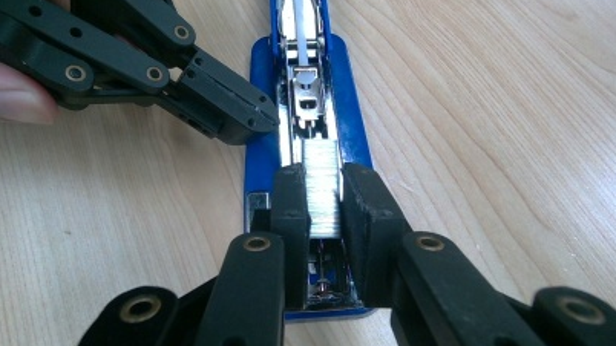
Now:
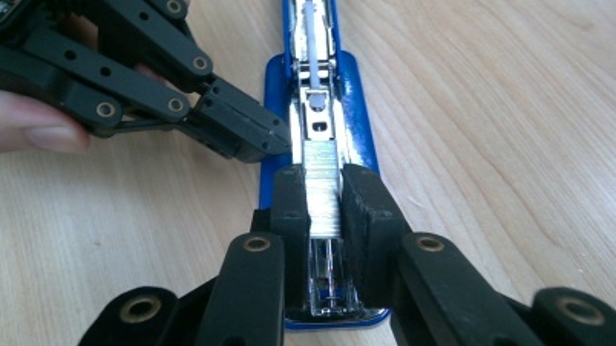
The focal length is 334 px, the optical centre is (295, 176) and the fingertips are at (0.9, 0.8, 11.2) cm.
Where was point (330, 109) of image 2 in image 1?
[319, 87]
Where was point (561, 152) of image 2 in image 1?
[551, 137]
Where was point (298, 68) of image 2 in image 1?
[285, 45]
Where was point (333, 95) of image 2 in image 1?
[322, 74]
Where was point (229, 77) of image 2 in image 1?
[212, 54]
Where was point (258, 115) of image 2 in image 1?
[243, 90]
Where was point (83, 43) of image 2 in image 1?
[51, 1]
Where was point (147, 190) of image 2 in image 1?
[124, 176]
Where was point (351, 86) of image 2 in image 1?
[340, 70]
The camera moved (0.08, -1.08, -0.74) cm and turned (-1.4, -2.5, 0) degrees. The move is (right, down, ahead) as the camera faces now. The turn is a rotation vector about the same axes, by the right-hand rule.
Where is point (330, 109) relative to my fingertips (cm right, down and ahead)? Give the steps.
Same point in image 1: (319, 87)
Lens distortion: small
With the camera's turn undone = (319, 87) rotated by (1.4, 2.5, 0) degrees = (334, 78)
Parallax in y = 78 − 109 = -31 px
Pixels from centre = 78 − 176 = -98 px
Depth = (focal length × move down − pixels from centre × move ahead) ÷ parallax = (334 × (-1.08) − (-98) × (-0.74)) ÷ (-31) = (-360.72 − 72.52) ÷ (-31) = -433.24 ÷ (-31) = 14.0 cm
Right of the camera = (x − centre x) × depth ÷ focal length = (330 − 295) × 14.0 ÷ 334 = 1.5 cm
Down from the camera = (y − centre y) × depth ÷ focal length = (109 − 176) × 14.0 ÷ 334 = -2.8 cm
From the fingertips = (right, down, depth) − fingertips = (1.5, -2.8, 14.0) − (0.9, 0.8, 11.2) = (0.6, -3.6, 2.8) cm
Would closing now pinch that exact spot? no
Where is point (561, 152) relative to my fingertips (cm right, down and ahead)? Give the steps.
Same point in image 1: (551, 137)
Lens distortion: small
With the camera's turn undone = (551, 137) rotated by (1.4, 2.5, 0) degrees = (576, 127)
Parallax in y = 127 − 152 = -25 px
Pixels from centre = 127 − 176 = -49 px
Depth = (focal length × move down − pixels from centre × move ahead) ÷ parallax = (334 × (-1.08) − (-49) × (-0.74)) ÷ (-25) = (-360.72 − 36.26) ÷ (-25) = -396.98 ÷ (-25) = 15.9 cm
Right of the camera = (x − centre x) × depth ÷ focal length = (561 − 295) × 15.9 ÷ 334 = 12.7 cm
Down from the camera = (y − centre y) × depth ÷ focal length = (152 − 176) × 15.9 ÷ 334 = -1.1 cm
From the fingertips = (right, down, depth) − fingertips = (12.7, -1.1, 15.9) − (0.9, 0.8, 11.2) = (11.8, -1.9, 4.7) cm
Would closing now pinch that exact spot? no
